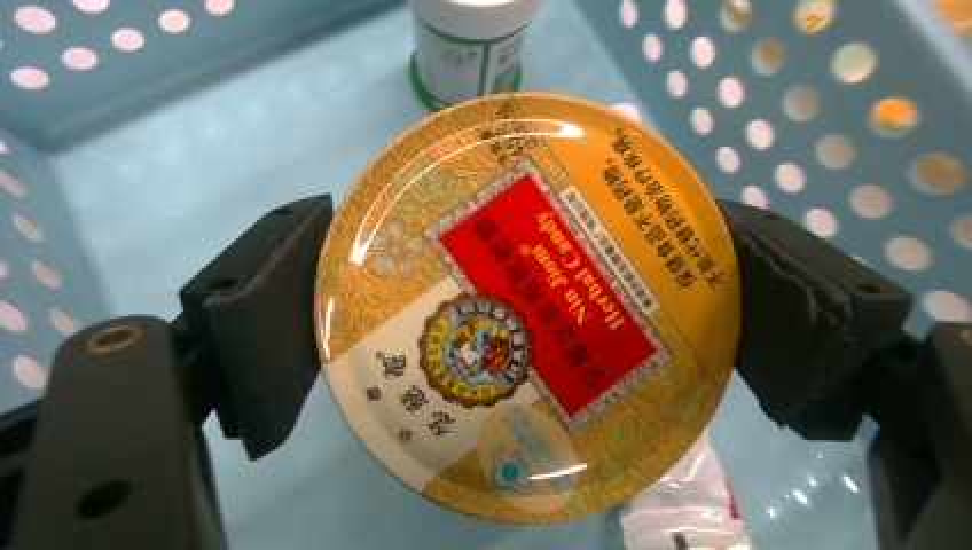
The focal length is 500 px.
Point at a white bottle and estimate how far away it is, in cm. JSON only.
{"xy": [473, 49], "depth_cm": 14.0}
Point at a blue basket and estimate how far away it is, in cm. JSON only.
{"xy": [826, 104], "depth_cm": 12.1}
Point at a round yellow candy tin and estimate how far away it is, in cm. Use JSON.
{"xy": [526, 303], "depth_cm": 7.3}
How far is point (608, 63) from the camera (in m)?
0.184
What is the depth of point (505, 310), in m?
0.073
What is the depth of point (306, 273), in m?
0.079
